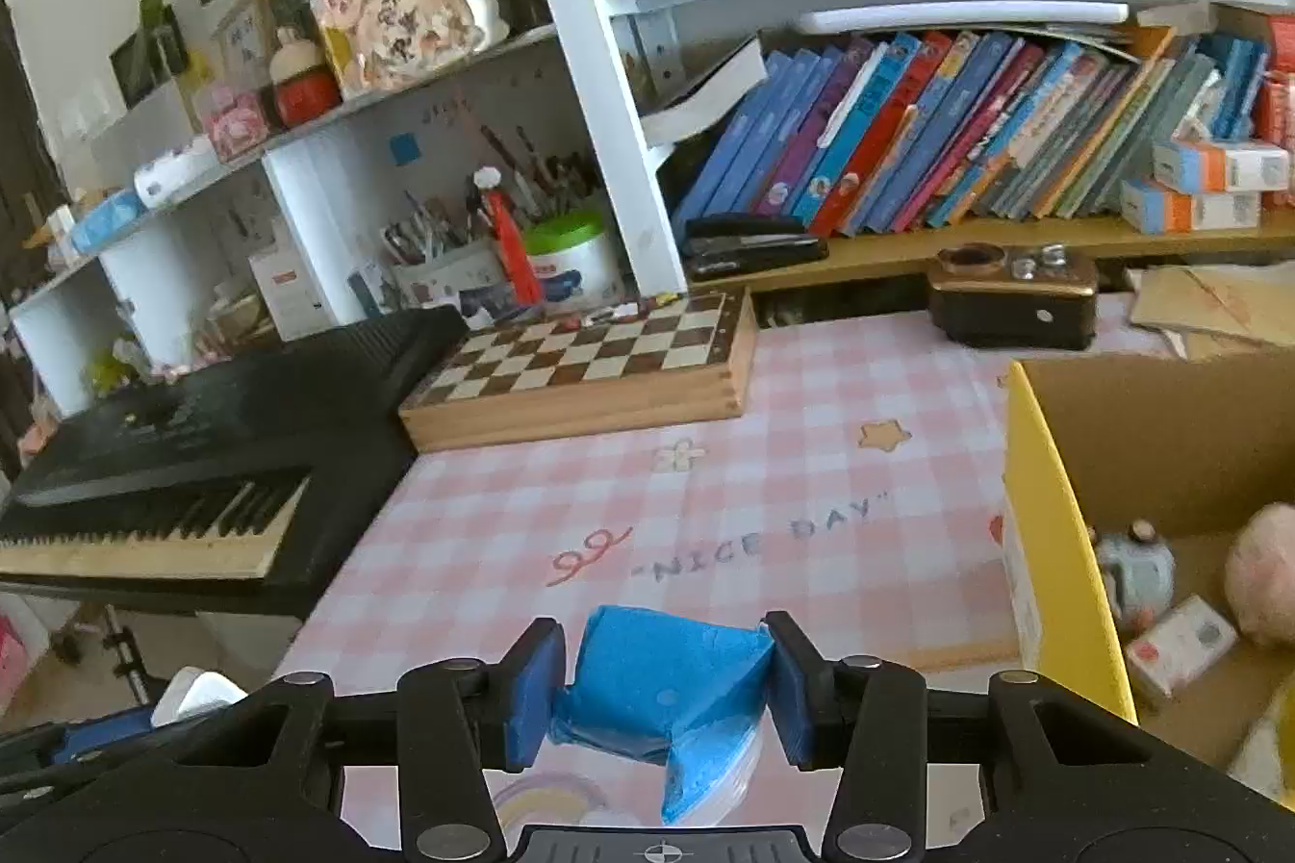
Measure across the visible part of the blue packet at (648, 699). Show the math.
Actual size: about 3.4 cm
Endpoints: (576, 672), (751, 738)
Apparent size = sqrt((751 - 576)^2 + (738 - 672)^2) = 187 px
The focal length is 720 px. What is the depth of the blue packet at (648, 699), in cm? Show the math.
Distance = focal length * actual size / apparent size = 720 * 3.4 / 187 = 13.1 cm
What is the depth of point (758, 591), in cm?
37.4
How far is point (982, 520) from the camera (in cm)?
37.0
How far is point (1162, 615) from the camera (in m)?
0.26
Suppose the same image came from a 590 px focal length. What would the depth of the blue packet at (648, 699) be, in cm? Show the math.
Distance = focal length * actual size / apparent size = 590 * 3.4 / 187 = 10.7 cm
